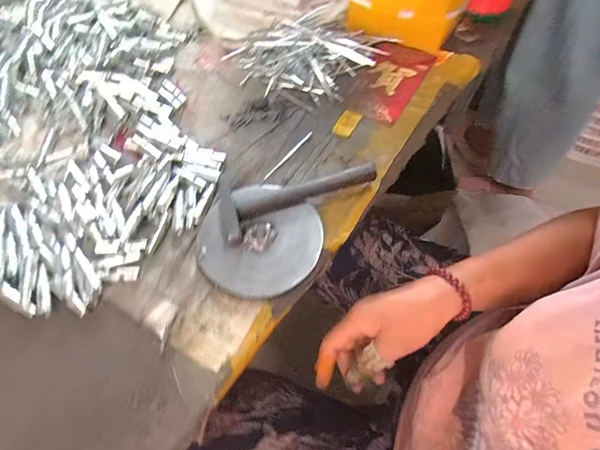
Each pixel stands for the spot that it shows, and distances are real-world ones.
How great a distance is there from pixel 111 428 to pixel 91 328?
90 mm

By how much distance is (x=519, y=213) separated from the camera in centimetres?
80.3

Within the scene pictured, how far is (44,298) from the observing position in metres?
0.332

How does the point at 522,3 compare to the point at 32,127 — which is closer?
the point at 32,127

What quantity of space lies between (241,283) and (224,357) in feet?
0.219

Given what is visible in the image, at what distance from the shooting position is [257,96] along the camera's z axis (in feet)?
1.572

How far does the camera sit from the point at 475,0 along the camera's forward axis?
1.811 feet

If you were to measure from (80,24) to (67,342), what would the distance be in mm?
457

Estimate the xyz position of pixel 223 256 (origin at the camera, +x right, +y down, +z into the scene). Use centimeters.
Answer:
(-7.6, 3.1, 34.5)

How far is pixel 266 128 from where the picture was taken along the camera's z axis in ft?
1.490

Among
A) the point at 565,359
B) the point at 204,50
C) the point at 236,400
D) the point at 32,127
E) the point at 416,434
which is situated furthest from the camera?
the point at 204,50

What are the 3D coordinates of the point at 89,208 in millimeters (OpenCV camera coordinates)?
(-233, -19, 385)

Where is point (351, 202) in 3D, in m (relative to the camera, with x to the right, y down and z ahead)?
(0.057, -0.025, 0.384)

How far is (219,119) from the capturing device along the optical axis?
0.469 m

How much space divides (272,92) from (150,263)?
0.934ft

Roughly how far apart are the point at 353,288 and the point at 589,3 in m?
0.617

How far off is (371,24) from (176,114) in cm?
34.6

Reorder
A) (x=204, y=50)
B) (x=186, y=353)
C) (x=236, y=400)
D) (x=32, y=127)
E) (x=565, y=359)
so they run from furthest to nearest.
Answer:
(x=204, y=50) → (x=32, y=127) → (x=236, y=400) → (x=186, y=353) → (x=565, y=359)

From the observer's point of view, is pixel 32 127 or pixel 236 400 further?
pixel 32 127

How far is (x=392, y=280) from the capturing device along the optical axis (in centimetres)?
47.8

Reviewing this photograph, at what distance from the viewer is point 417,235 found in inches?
35.90

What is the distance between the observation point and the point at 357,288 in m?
0.494

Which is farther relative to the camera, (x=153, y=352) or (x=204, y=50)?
(x=204, y=50)
